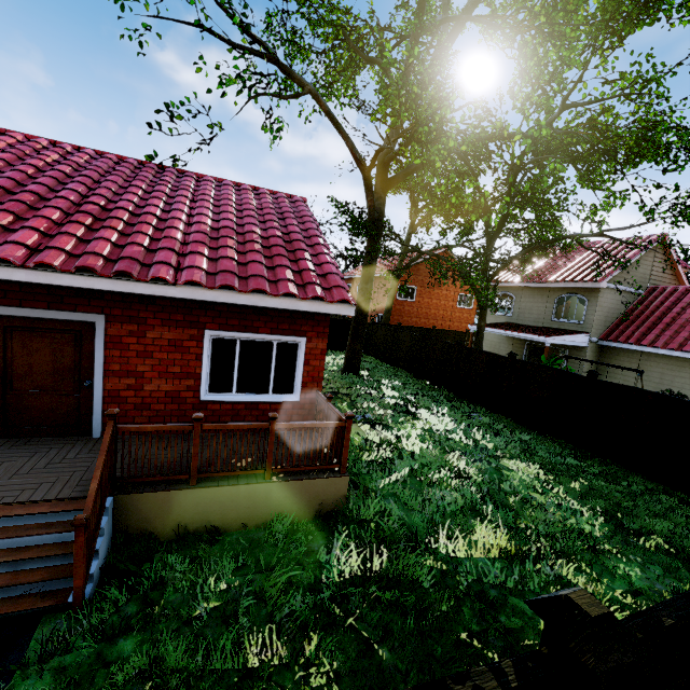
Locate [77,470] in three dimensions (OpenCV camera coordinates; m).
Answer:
(-4.01, 1.88, 5.16)

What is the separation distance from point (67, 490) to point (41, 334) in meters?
2.78

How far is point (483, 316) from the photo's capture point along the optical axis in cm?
1673

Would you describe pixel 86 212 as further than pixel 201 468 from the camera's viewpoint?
Yes

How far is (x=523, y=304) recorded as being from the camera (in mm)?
23141

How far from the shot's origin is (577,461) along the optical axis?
9.29 metres

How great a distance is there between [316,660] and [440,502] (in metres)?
3.70

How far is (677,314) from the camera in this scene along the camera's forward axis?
17422mm

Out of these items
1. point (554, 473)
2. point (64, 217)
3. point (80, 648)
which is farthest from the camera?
point (554, 473)

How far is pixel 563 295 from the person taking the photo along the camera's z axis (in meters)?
20.5

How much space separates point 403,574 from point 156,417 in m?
5.11

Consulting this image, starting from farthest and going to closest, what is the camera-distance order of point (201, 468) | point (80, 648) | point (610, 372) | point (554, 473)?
point (610, 372) → point (554, 473) → point (201, 468) → point (80, 648)

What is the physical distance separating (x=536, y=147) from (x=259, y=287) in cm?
1454

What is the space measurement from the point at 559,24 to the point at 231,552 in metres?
19.0

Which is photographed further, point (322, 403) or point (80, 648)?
point (322, 403)

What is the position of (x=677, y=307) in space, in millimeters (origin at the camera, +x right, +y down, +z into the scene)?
(17007, -1902, 17641)

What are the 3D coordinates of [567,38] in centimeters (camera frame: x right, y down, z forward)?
(856, -1179, 1326)

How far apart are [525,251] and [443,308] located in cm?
1961

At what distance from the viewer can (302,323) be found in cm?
733

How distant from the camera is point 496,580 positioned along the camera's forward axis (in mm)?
4969

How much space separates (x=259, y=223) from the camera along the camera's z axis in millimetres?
8758

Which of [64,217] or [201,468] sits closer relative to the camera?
[201,468]

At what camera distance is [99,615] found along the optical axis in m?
3.73
